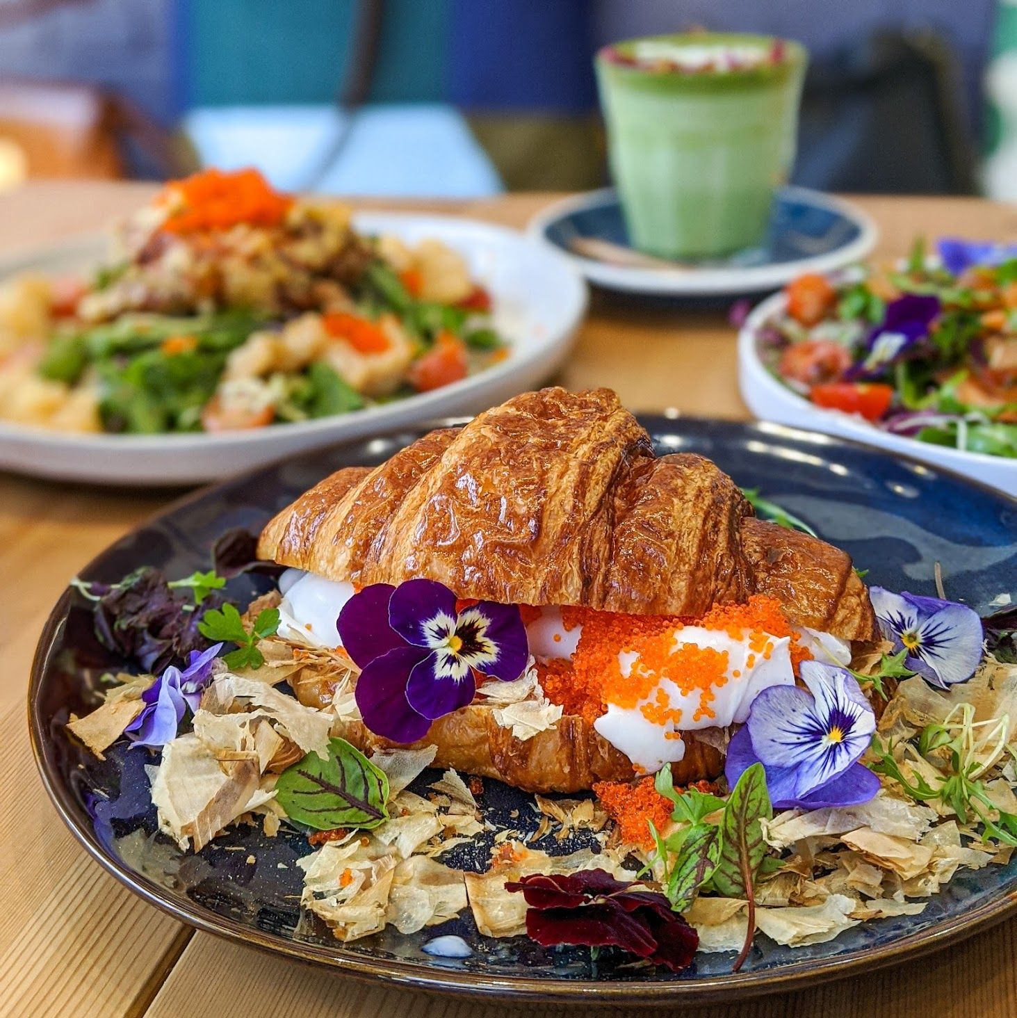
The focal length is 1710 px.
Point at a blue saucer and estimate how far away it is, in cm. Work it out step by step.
Location: (740, 273)
Edge pixels: (532, 233), (874, 243)
Span in pixels = √((874 − 532)² + (243 − 233)²) = 342 px
Real span ≈ 15.7 cm
Distance from the camera = focal length × real span ÷ span in pixels = 1710 × 15.7 ÷ 342 = 78.5 cm
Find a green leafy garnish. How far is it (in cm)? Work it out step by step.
Location: (743, 845)
Edge pixels: (733, 971), (753, 763)
Span in pixels = √((753 − 733)² + (971 − 763)²) = 209 px
Real span ≈ 4.5 cm
Distance from the camera = focal length × real span ÷ span in pixels = 1710 × 4.5 ÷ 209 = 36.8 cm
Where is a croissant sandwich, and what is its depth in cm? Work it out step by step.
Location: (554, 596)
Edge pixels: (258, 551), (874, 622)
Span in pixels = √((874 − 258)² + (622 − 551)²) = 620 px
Real span ≈ 14.8 cm
Distance from the camera = focal length × real span ÷ span in pixels = 1710 × 14.8 ÷ 620 = 40.8 cm
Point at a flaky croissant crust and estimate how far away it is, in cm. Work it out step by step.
Location: (564, 520)
Edge pixels: (284, 510), (849, 561)
Span in pixels = √((849 − 284)² + (561 − 510)²) = 567 px
Real span ≈ 13.7 cm
Distance from the camera = focal length × real span ÷ span in pixels = 1710 × 13.7 ÷ 567 = 41.3 cm
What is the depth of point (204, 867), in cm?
37.7
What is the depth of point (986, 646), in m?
0.423
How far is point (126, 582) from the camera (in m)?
0.467
